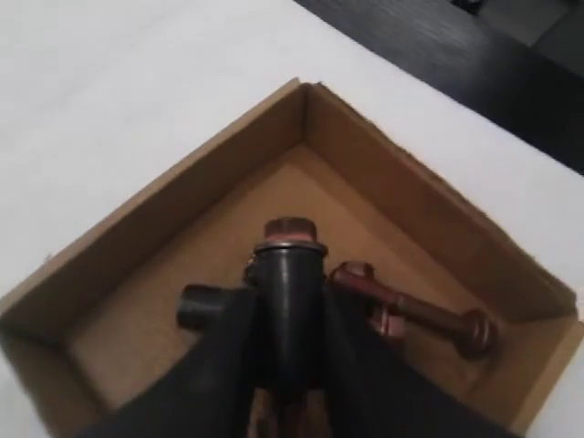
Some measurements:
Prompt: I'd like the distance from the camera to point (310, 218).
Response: approx. 8.9 inches

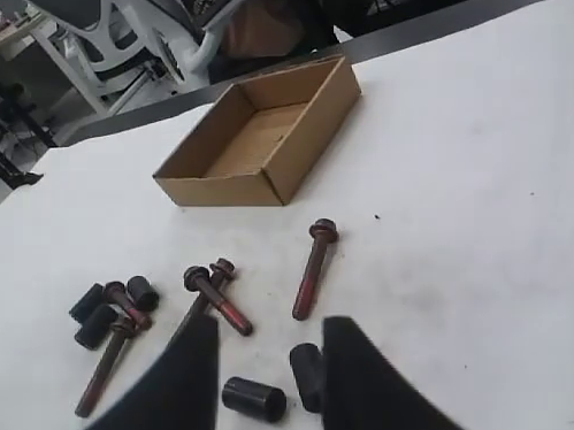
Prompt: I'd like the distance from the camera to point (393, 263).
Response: approx. 13.6 inches

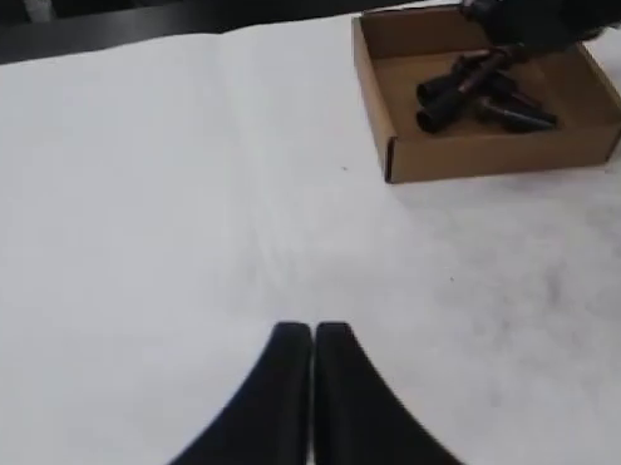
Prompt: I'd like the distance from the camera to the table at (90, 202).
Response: approx. 16.2 inches

